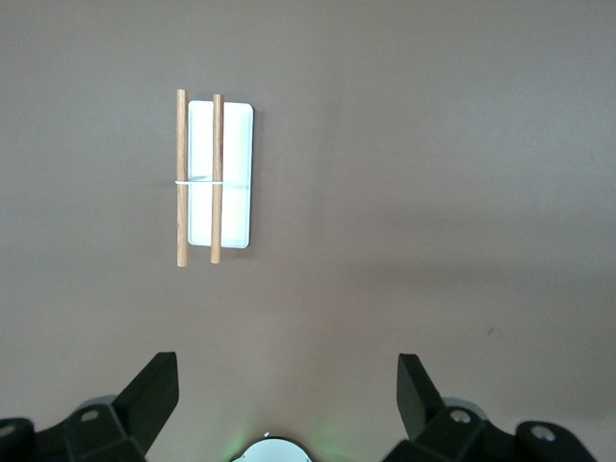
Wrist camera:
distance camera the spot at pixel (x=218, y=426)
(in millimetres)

722 mm.

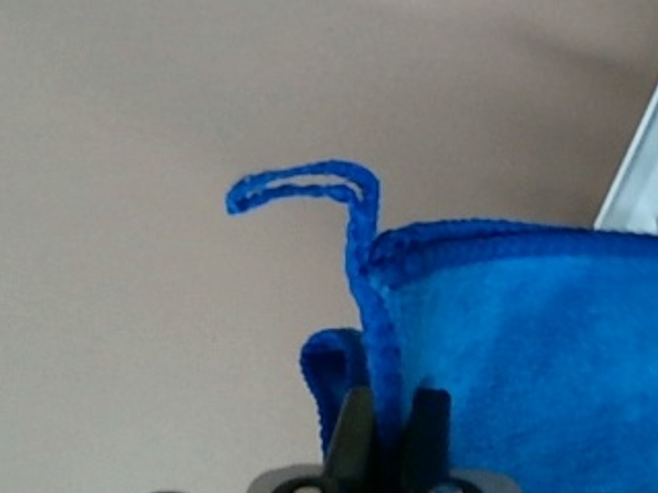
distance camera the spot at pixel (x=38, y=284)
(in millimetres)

460 mm.

